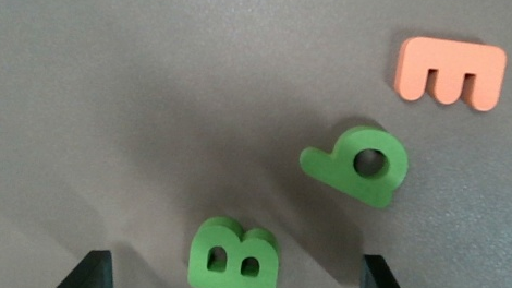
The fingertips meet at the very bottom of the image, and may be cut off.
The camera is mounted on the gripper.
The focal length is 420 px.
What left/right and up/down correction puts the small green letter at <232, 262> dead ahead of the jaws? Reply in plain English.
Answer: Getting the TCP in line with the small green letter at <232, 262> takes 0.1 centimetres left and 1.2 centimetres up.
